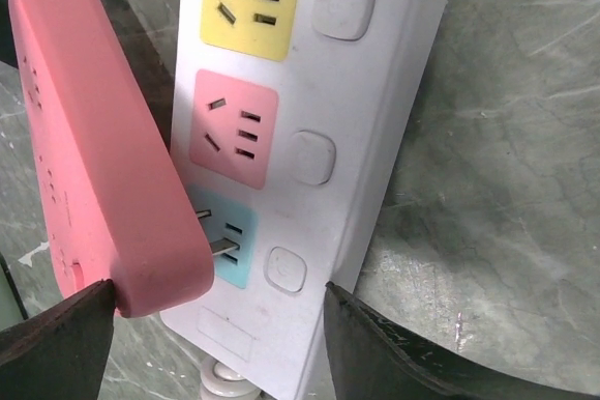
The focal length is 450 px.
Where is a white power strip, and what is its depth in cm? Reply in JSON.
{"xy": [288, 133], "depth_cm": 13.9}
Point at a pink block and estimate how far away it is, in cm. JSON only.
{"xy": [126, 236], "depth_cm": 13.9}
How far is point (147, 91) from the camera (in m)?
0.210
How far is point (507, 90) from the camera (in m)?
0.127
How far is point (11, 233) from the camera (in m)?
0.346
